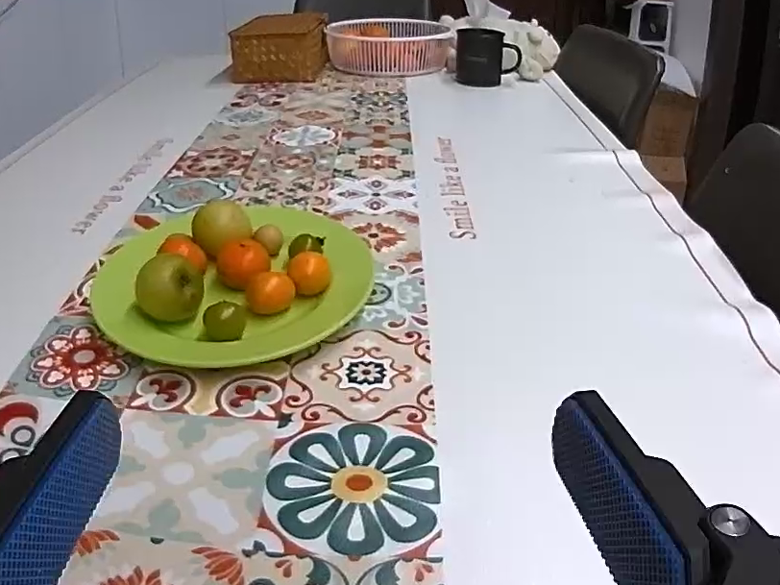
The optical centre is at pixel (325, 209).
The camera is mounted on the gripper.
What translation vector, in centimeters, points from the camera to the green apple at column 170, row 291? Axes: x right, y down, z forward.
(-11.3, 4.5, 39.2)
